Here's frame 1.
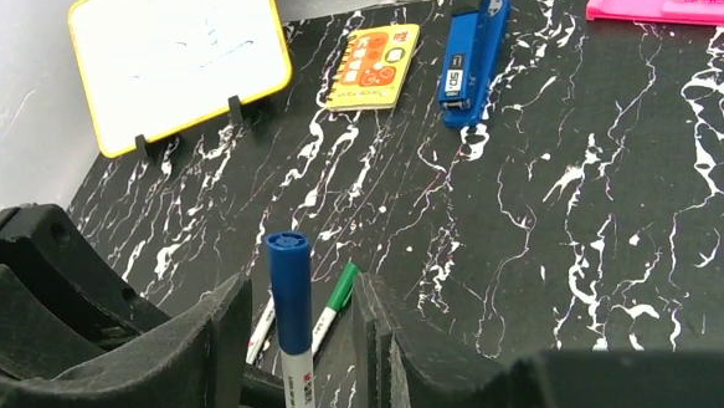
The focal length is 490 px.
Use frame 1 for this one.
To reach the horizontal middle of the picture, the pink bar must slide left.
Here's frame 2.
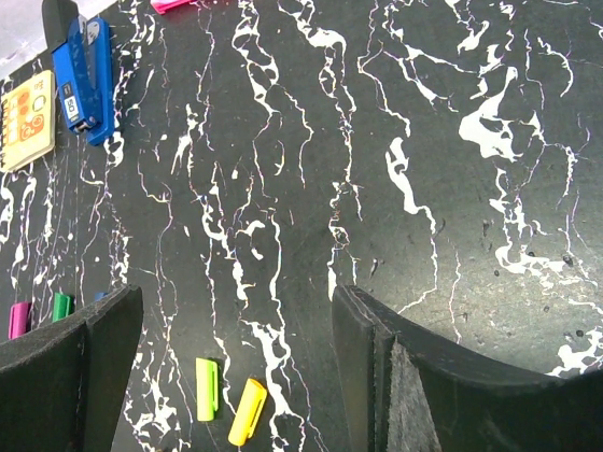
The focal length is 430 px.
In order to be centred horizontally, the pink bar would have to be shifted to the right.
